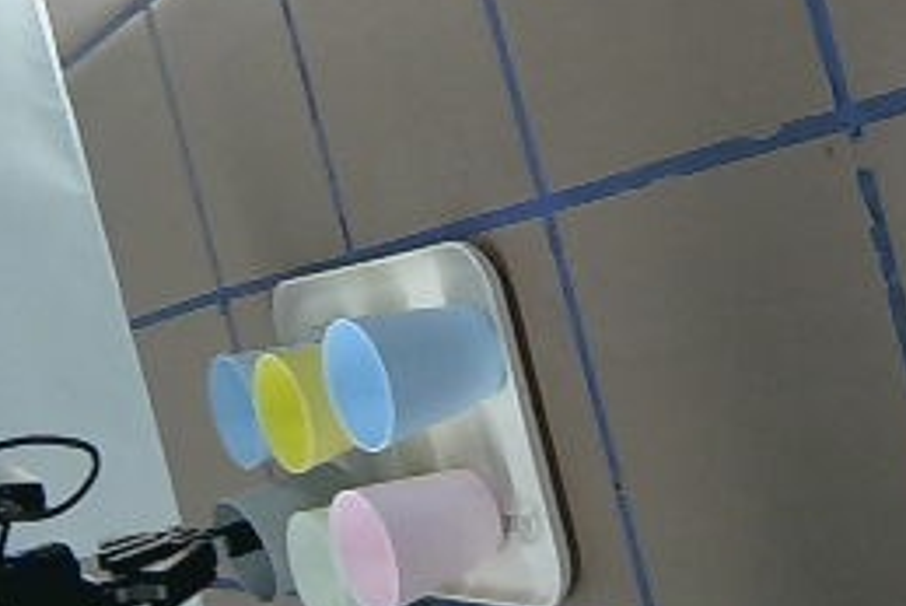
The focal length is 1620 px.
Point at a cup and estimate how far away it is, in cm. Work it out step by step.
Pixel: (418, 369)
Edge pixels: (331, 389), (504, 366)
Apparent span = √((504 − 331)² + (389 − 366)²) = 175 px
Actual span ≈ 10.3 cm
Distance = focal length × actual span / apparent span = 1620 × 10.3 / 175 = 95.3 cm
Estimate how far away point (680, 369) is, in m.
0.806
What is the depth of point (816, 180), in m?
0.697
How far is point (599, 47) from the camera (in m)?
0.802
